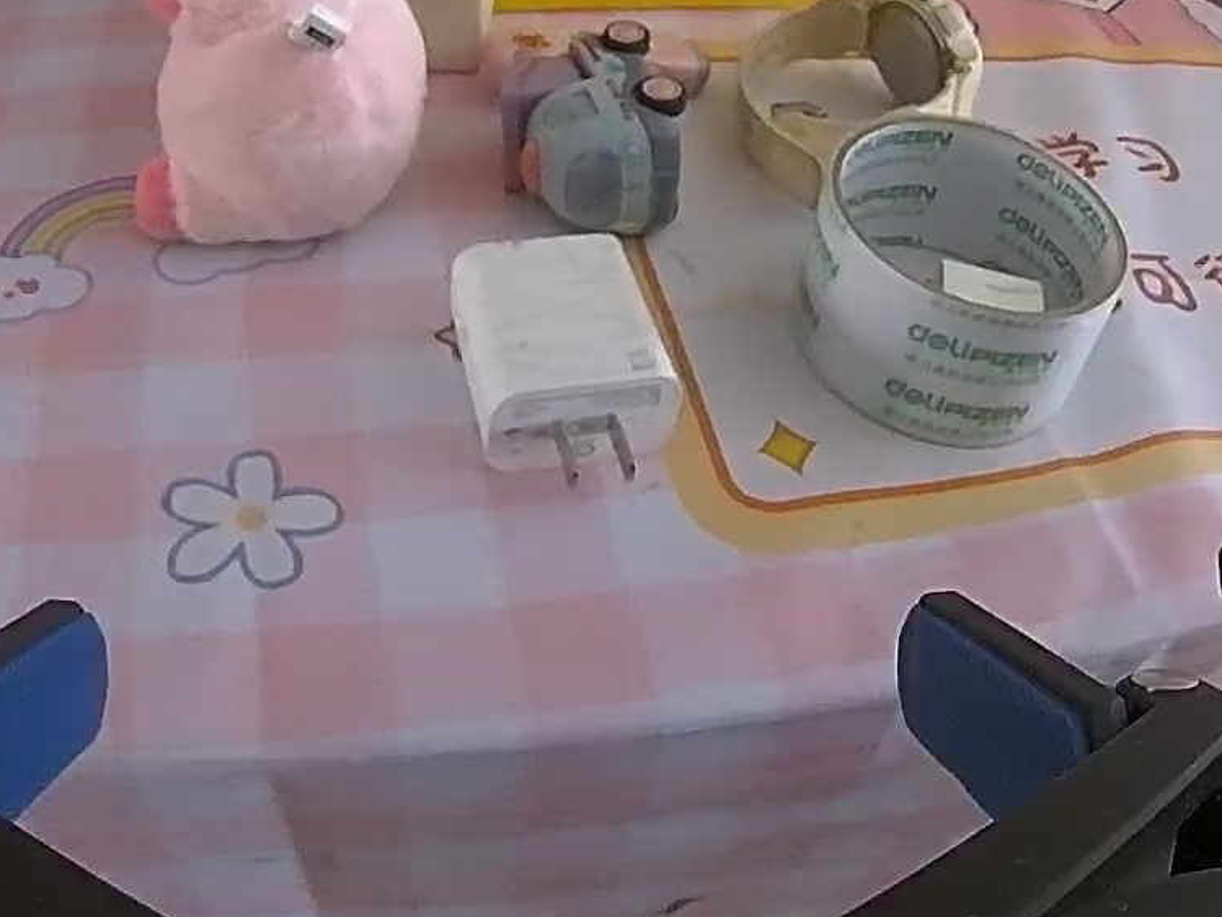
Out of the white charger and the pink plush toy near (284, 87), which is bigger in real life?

The pink plush toy

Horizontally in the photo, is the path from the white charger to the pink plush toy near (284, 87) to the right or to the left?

Left

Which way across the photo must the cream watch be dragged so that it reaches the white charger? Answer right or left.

Left

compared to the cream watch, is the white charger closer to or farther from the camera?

Closer

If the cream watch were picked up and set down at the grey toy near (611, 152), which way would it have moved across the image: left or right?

Left

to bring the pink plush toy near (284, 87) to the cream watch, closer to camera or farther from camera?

Farther

